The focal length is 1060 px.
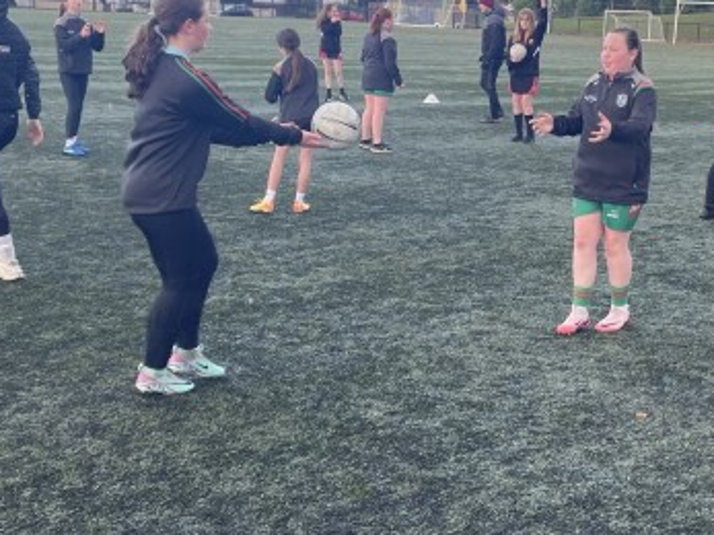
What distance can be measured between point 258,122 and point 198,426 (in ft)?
5.50

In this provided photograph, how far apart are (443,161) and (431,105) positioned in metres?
7.49

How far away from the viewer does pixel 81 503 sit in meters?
4.81

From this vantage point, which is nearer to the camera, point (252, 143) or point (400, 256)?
point (252, 143)

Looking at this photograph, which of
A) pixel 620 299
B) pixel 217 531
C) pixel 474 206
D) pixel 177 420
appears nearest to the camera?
pixel 217 531

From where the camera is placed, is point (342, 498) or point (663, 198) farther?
point (663, 198)

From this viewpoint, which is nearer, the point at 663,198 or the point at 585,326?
the point at 585,326

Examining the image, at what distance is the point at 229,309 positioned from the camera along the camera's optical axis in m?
7.69

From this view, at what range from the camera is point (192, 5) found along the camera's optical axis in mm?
5857

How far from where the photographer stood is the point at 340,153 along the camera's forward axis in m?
15.0

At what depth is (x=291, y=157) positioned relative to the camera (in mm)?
14827

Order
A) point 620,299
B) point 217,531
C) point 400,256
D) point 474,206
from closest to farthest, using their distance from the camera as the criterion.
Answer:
point 217,531, point 620,299, point 400,256, point 474,206

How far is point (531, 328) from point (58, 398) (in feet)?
10.0

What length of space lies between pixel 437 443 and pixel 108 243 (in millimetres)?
5106

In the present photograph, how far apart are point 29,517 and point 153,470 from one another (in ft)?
2.03

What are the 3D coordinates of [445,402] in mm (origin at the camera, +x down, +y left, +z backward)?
(747, -498, -5876)

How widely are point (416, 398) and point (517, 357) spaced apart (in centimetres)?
98

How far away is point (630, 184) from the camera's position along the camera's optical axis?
664 cm

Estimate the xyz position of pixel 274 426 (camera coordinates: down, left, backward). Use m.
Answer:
(0.83, 0.41, -5.62)

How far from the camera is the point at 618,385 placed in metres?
6.11

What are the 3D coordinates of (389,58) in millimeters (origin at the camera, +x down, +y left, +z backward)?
(-2864, -466, -14453)

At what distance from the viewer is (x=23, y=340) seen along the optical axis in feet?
23.0

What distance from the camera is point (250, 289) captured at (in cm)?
828
